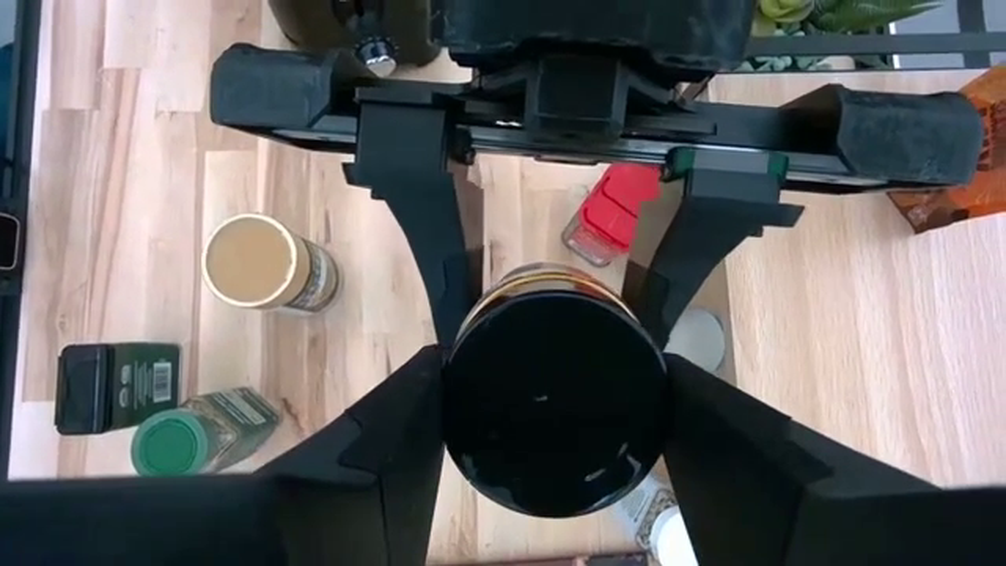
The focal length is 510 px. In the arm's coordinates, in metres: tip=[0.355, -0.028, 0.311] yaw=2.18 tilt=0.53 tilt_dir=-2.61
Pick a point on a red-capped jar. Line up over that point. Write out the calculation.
Red-capped jar: at (612, 213)
Going straight down, the gripper lands at: (554, 372)
Error right in the picture ≈ 0.074 m
Error up in the picture ≈ 0.111 m
Picture right, in the arm's axes = (cos(yaw), sin(yaw)) = (cos(2.18), sin(2.18)) = (-0.572, 0.820)
Picture up, in the arm's axes = (-sin(yaw), cos(yaw)) = (-0.820, -0.572)
Move = error right × picture right + error up × picture up = 0.074 × (-0.572, 0.820) + 0.111 × (-0.820, -0.572) = (-0.133, -0.003) m
Goal = tip + move = (0.355, -0.028) + (-0.133, -0.003) = (0.222, -0.031) m
Length of the move = √((-0.133)² + (-0.003)²) = 0.133 m
Lined up to begin with (within 0.02 m)? 0.133 ≥ 0.02, so no
